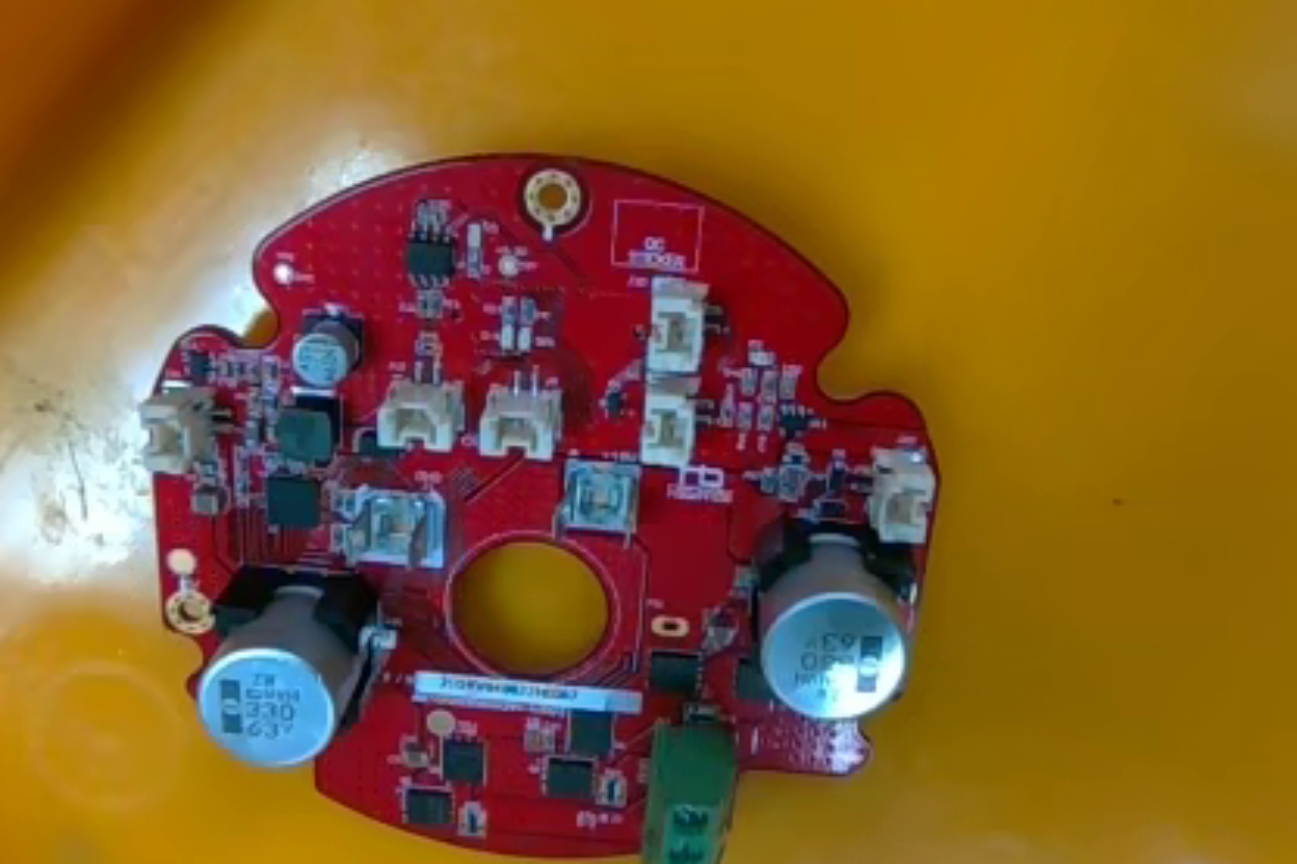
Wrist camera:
The physical width of the round red circuit board @ 540,509 comes out to 3.5 inches.
